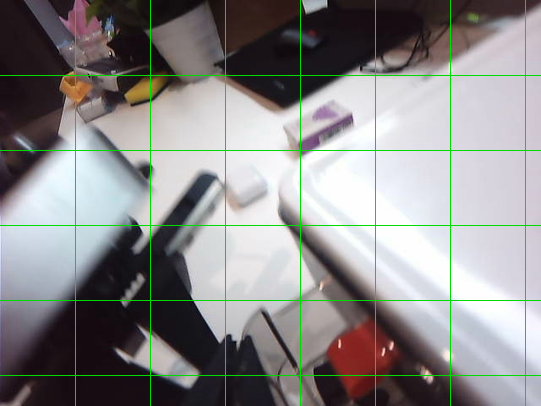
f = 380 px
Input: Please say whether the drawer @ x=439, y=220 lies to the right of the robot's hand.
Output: Yes.
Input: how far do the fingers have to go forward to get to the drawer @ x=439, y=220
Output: 3.0 cm.
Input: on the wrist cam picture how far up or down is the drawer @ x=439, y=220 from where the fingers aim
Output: 2.0 cm up.
